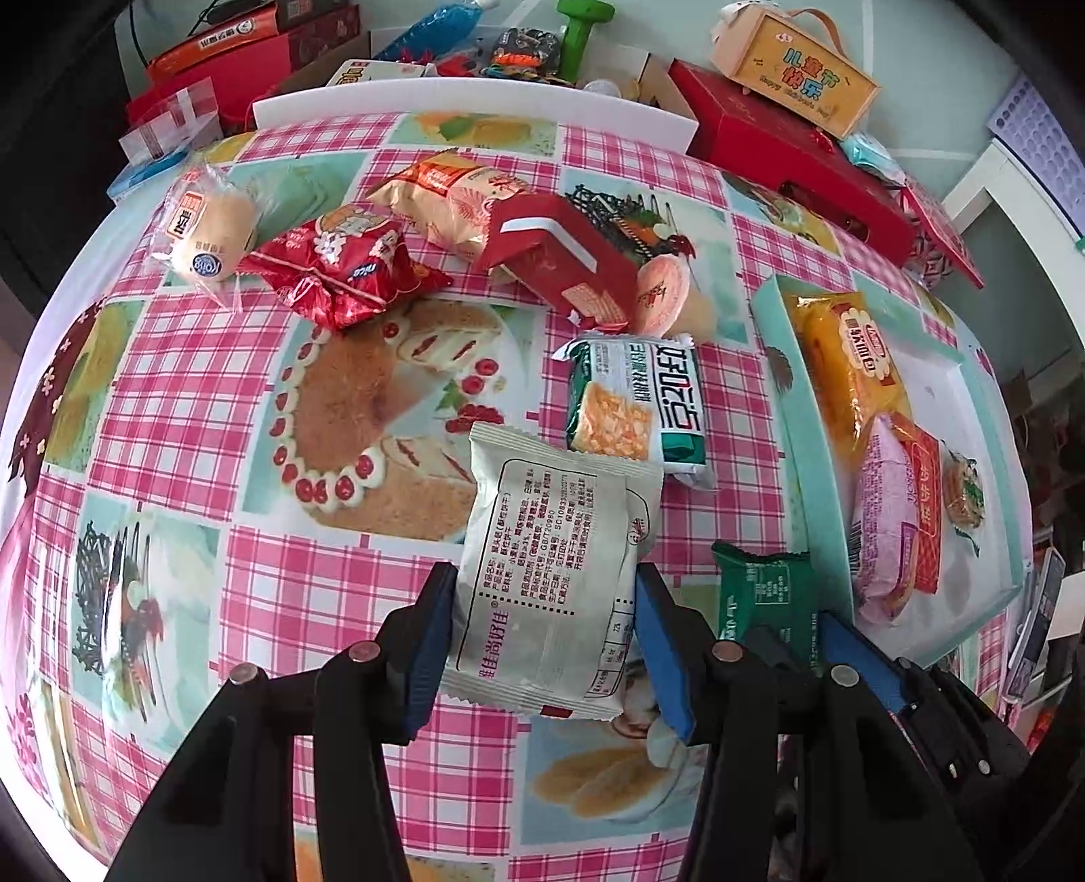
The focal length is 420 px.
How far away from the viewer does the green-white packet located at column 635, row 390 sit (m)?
about 0.159 m
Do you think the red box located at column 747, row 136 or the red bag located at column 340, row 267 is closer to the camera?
the red bag
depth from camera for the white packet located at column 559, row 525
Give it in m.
about 0.115 m
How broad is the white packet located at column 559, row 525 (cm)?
about 4.9 cm
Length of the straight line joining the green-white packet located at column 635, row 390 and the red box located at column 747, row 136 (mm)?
about 372 mm
